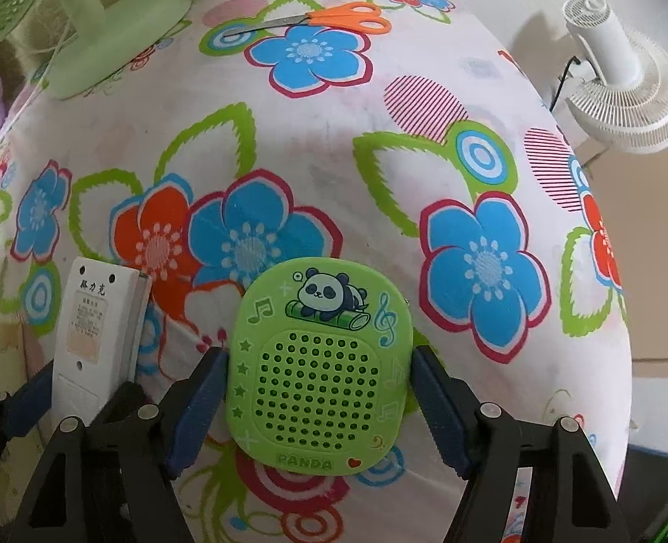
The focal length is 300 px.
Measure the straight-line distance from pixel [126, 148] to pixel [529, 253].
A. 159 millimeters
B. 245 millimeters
B.
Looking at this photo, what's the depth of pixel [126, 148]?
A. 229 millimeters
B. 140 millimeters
B.
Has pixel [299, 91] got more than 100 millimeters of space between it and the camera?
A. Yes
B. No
A.
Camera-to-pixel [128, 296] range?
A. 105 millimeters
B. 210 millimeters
A.
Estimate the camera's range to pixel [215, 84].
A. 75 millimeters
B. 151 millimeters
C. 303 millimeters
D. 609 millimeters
B.
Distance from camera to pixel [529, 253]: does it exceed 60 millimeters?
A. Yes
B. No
A.
